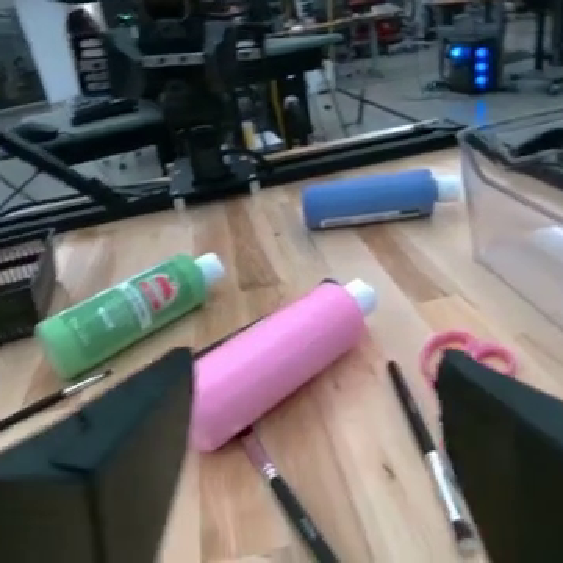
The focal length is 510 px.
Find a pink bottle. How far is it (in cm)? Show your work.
Location: (252, 372)
Edges: (253, 326), (298, 388)
Size in the image = √((298 - 253)² + (388 - 326)²) = 77 px
True size ≈ 4.8 cm
Depth = focal length × true size / size in the image = 510 × 4.8 / 77 = 31.8 cm
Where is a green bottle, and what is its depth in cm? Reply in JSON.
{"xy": [96, 329], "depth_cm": 38.4}
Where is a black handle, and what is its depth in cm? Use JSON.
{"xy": [304, 524], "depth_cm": 24.5}
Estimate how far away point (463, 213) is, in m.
0.533
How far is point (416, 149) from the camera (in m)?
0.737
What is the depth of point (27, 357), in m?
0.436
